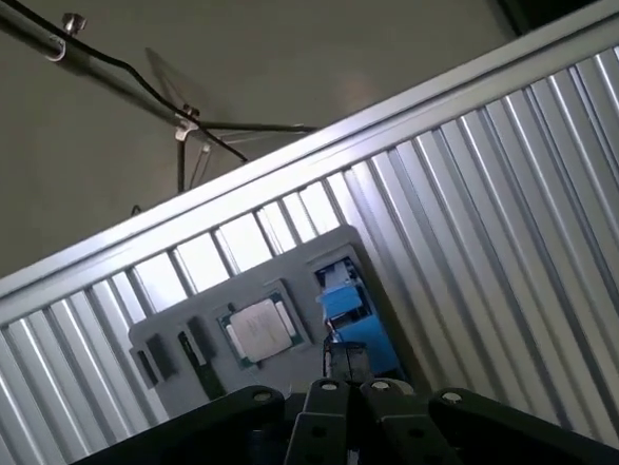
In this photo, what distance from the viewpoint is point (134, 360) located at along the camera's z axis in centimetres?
31.7

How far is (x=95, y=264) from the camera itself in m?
0.34

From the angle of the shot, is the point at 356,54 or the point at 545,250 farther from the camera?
the point at 356,54

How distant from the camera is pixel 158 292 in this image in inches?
13.47

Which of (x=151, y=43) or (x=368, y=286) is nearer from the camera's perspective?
(x=368, y=286)

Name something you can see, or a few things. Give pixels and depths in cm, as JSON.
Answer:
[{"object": "chip", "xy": [262, 328], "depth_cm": 32.3}]

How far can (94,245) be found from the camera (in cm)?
34.2

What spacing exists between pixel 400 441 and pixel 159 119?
48.17 inches

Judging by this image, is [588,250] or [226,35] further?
[226,35]

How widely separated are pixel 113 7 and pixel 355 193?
45.92 inches

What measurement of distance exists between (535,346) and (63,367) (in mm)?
391

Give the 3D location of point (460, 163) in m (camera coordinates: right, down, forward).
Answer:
(0.123, -0.056, 0.340)

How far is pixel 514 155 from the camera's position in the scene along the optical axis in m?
0.34

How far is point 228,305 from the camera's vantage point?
330 mm

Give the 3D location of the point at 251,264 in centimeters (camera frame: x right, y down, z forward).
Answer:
(-4.7, 2.6, 34.0)

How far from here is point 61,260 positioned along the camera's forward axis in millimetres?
343

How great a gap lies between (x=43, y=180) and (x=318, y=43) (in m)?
0.87

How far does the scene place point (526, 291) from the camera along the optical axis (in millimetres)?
340
